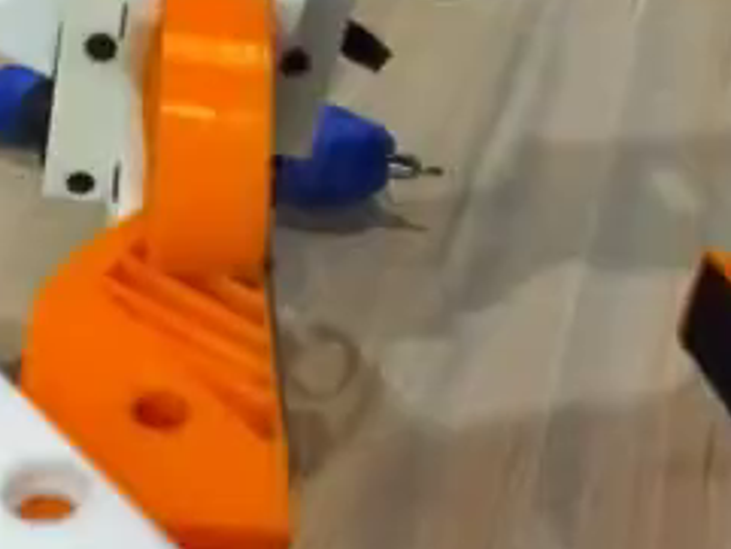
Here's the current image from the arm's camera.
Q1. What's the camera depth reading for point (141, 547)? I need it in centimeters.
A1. 11.7 centimetres

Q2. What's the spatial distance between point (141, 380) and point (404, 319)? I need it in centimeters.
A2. 29.8 centimetres

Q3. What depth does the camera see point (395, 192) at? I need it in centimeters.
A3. 52.7 centimetres

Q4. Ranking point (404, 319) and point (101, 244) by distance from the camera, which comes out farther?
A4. Point (404, 319)

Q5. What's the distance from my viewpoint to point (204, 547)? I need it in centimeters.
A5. 14.3 centimetres

